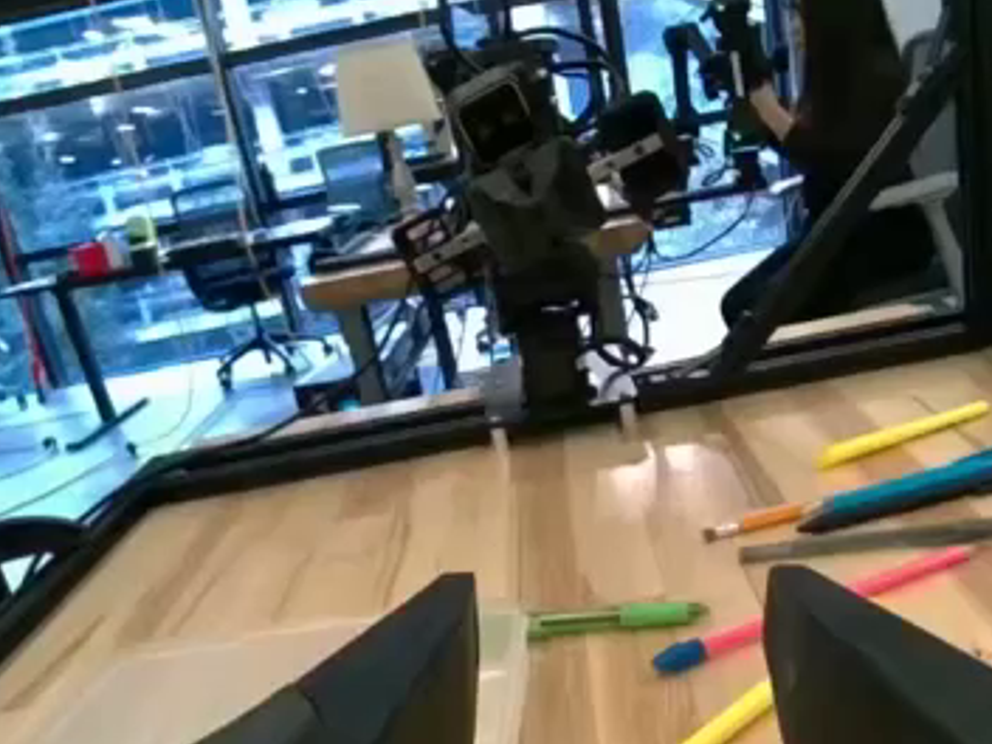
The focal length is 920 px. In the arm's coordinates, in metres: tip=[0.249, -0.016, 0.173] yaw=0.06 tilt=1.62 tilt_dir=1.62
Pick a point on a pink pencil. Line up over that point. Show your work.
Pink pencil: pixel (694, 652)
Spot straight below the gripper: below the image
Error right in the image ≈ 0.025 m
Error up in the image ≈ 0.276 m
Image right, in the arm's axes = (cos(yaw), sin(yaw)) = (cos(0.06), sin(0.06)) = (0.998, 0.060)
Image up, in the arm's axes = (-sin(yaw), cos(yaw)) = (-0.060, 0.998)
Move = error right * image right + error up * image up = 0.025 * (0.998, 0.060) + 0.276 * (-0.060, 0.998) = (0.008, 0.277) m
Target = tip + move = (0.249, -0.016) + (0.008, 0.277) = (0.257, 0.261) m
Length of the move = sqrt(0.008^2 + 0.277^2) = 0.277 m
Lined up before the move (within 0.02 m)? 0.277 >= 0.02, so no
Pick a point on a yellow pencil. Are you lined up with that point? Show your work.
Yellow pencil: pixel (745, 711)
Spot straight below the gripper: below the image
Error right in the image ≈ 0.039 m
Error up in the image ≈ 0.227 m
Image right, in the arm's axes = (cos(yaw), sin(yaw)) = (cos(0.06), sin(0.06)) = (0.998, 0.060)
Image up, in the arm's axes = (-sin(yaw), cos(yaw)) = (-0.060, 0.998)
Move = error right * image right + error up * image up = 0.039 * (0.998, 0.060) + 0.227 * (-0.060, 0.998) = (0.025, 0.229) m
Target = tip + move = (0.249, -0.016) + (0.025, 0.229) = (0.274, 0.213) m
Length of the move = sqrt(0.025^2 + 0.229^2) = 0.230 m
Lined up (within 0.02 m)? 0.230 >= 0.02, so no
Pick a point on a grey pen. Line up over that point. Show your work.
Grey pen: pixel (956, 531)
Spot straight below the gripper: below the image
Error right in the image ≈ 0.175 m
Error up in the image ≈ 0.349 m
Image right, in the arm's axes = (cos(yaw), sin(yaw)) = (cos(0.06), sin(0.06)) = (0.998, 0.060)
Image up, in the arm's axes = (-sin(yaw), cos(yaw)) = (-0.060, 0.998)
Move = error right * image right + error up * image up = 0.175 * (0.998, 0.060) + 0.349 * (-0.060, 0.998) = (0.154, 0.359) m
Target = tip + move = (0.249, -0.016) + (0.154, 0.359) = (0.403, 0.343) m
Length of the move = sqrt(0.154^2 + 0.359^2) = 0.391 m
Lined up before the move (within 0.02 m)? 0.391 >= 0.02, so no
